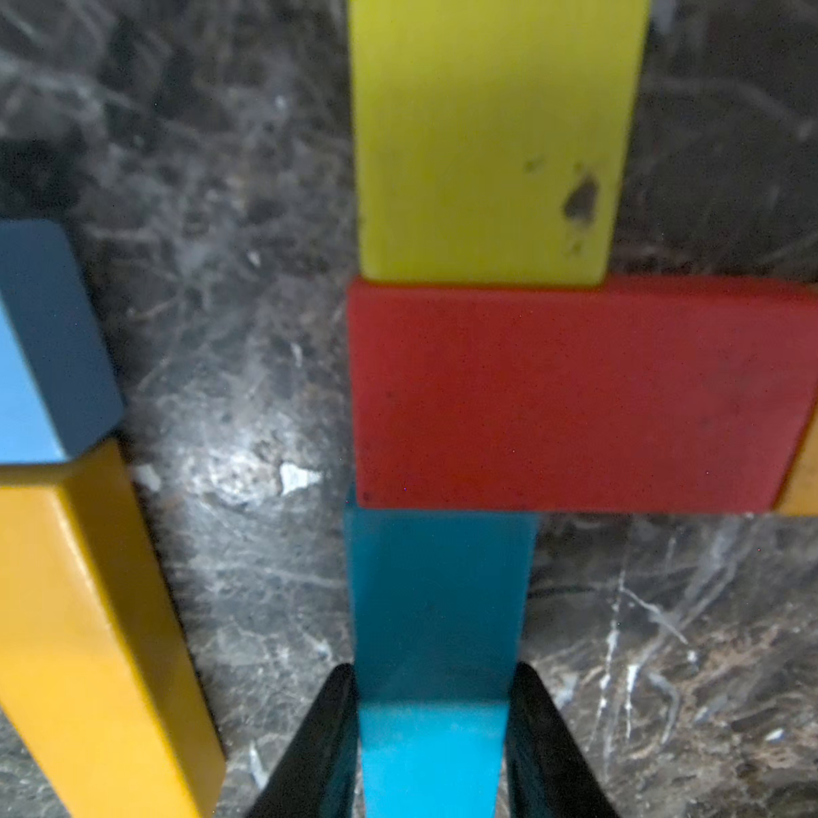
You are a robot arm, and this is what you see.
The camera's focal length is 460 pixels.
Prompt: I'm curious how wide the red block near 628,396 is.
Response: 1.2 inches

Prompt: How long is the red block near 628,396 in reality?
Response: 2.4 inches

